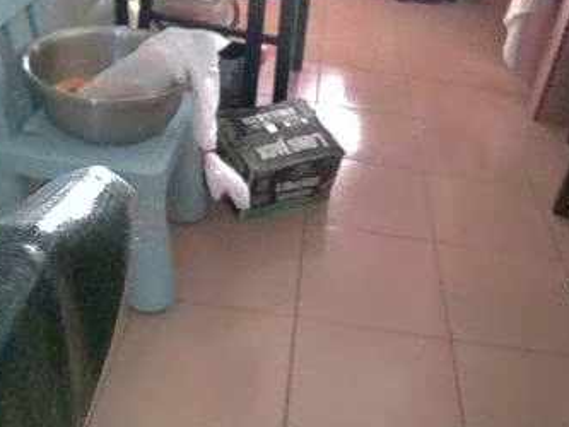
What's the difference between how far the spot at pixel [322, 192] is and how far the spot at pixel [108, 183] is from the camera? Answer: Approx. 53.0in
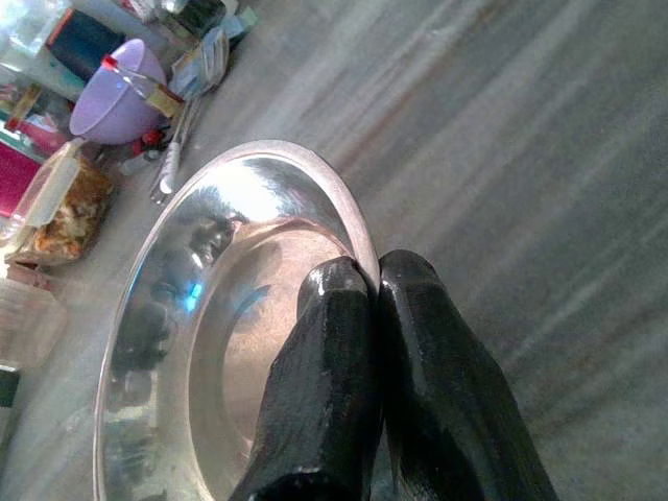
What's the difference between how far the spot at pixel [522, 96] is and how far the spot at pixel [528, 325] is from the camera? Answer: Approx. 1.5in
